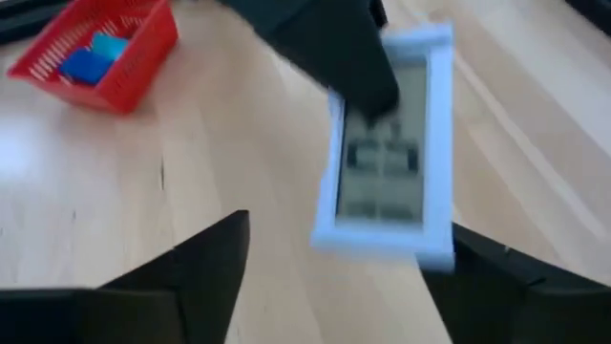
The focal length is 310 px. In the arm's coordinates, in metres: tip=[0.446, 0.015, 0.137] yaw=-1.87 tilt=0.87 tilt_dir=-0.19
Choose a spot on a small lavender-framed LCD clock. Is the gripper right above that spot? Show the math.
Small lavender-framed LCD clock: pixel (385, 199)
Going straight down, the gripper lands at: (334, 224)
Offset right in the picture ≈ 0.016 m
Offset up in the picture ≈ 0.000 m
Picture right, in the arm's axes = (cos(yaw), sin(yaw)) = (cos(-1.87), sin(-1.87)) = (-0.295, -0.956)
Picture up, in the arm's axes = (-sin(yaw), cos(yaw)) = (0.956, -0.295)
Move = offset right · picture right + offset up · picture up = 0.016 · (-0.295, -0.956) + 0.000 · (0.956, -0.295) = (-0.005, -0.015) m
New position = tip + move = (0.446, 0.015) + (-0.005, -0.015) = (0.441, 0.000) m
Length of the move = √((-0.005)² + (-0.015)²) = 0.016 m
Lined up (within 0.02 m)? 0.016 < 0.02, so yes
